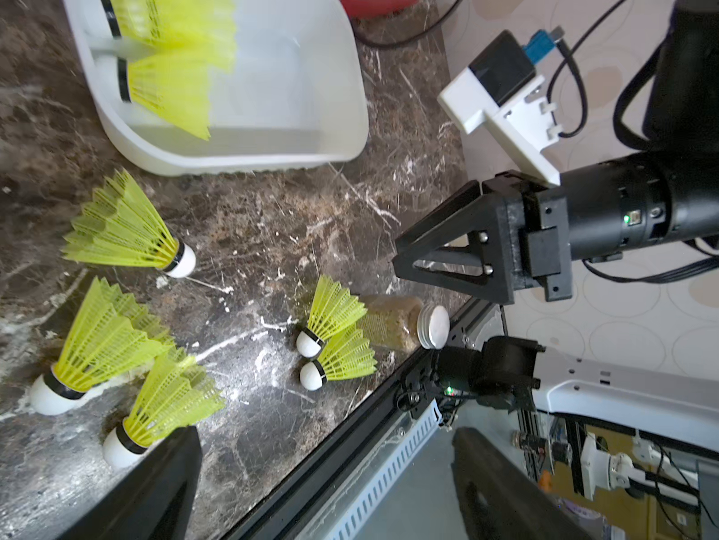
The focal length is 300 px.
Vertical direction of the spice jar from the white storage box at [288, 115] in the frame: down
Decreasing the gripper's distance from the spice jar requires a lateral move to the right.
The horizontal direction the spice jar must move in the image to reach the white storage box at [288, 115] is left.
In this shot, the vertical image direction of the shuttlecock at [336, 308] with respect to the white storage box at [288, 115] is down.
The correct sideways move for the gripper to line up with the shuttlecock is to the right.
